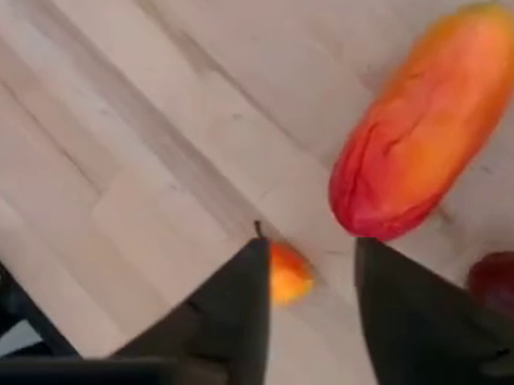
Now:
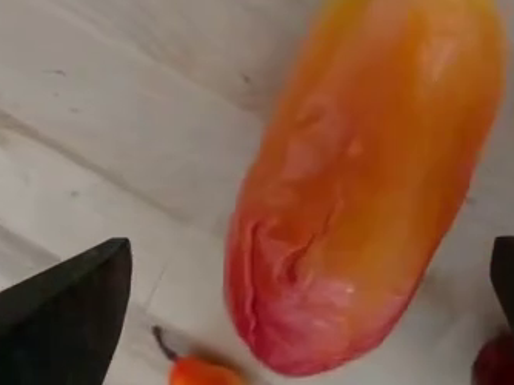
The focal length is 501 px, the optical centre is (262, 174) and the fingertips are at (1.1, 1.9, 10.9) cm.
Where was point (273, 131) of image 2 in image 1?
[391, 81]
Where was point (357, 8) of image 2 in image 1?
[450, 29]
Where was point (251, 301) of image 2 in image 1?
[356, 170]
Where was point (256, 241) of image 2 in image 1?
[370, 133]
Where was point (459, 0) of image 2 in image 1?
[503, 34]
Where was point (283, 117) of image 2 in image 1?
[400, 75]
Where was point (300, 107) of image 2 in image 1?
[411, 69]
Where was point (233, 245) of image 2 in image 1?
[353, 138]
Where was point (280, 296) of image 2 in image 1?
[375, 168]
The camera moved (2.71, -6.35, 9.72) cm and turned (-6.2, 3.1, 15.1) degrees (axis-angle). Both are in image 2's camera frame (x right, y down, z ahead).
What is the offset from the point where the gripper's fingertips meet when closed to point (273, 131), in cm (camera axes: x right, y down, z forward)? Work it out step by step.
Match in image 1: (391, 81)
Lens distortion: small
With the camera's turn undone = (391, 81) rotated by (6.2, -3.1, -15.1) degrees = (330, -2)
Parallax in y = -2 - 131 = -133 px
Pixels from centre = -2 - 174 = -176 px
Depth = (focal length · move down - pixels from centre · move ahead) / parallax = (501 · (-6.35) - (-176) · 9.72) / (-133) = (-3181.35 - (-1710.72)) / (-133) = -1470.63 / (-133) = 11.1 cm
Right of the camera = (x - centre x) · depth / focal length = (273 - 262) · 11.1 / 501 = 0.2 cm
Down from the camera = (y - centre y) · depth / focal length = (131 - 174) · 11.1 / 501 = -1.0 cm
From the fingertips = (right, down, depth) - fingertips = (0.2, -1.0, 11.1) - (1.1, 1.9, 10.9) = (-0.9, -2.9, 0.2) cm
If I closed now, would that point be between the fingertips? no
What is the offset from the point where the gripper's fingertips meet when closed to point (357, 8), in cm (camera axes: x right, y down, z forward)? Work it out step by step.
Match in image 1: (450, 29)
Lens distortion: small
With the camera's turn undone = (450, 29) rotated by (6.2, -3.1, -15.1) degrees = (375, -71)
Parallax in y = -71 - 8 = -79 px
Pixels from centre = -71 - 174 = -245 px
Depth = (focal length · move down - pixels from centre · move ahead) / parallax = (501 · (-6.35) - (-245) · 9.72) / (-79) = (-3181.35 - (-2381.4)) / (-79) = -799.95 / (-79) = 10.1 cm
Right of the camera = (x - centre x) · depth / focal length = (357 - 262) · 10.1 / 501 = 1.9 cm
Down from the camera = (y - centre y) · depth / focal length = (8 - 174) · 10.1 / 501 = -3.3 cm
From the fingertips = (right, down, depth) - fingertips = (1.9, -3.3, 10.1) - (1.1, 1.9, 10.9) = (0.8, -5.2, -0.8) cm
If I closed now, would that point be between the fingertips? no
